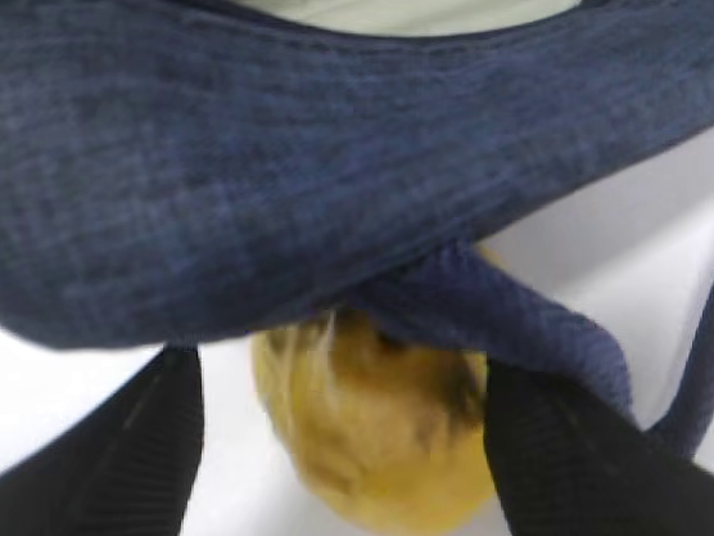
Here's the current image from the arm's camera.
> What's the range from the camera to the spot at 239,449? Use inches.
7.7 inches
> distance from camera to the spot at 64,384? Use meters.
0.205 meters
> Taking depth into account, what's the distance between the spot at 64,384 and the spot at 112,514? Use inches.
5.7 inches
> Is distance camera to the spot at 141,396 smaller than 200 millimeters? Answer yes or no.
yes
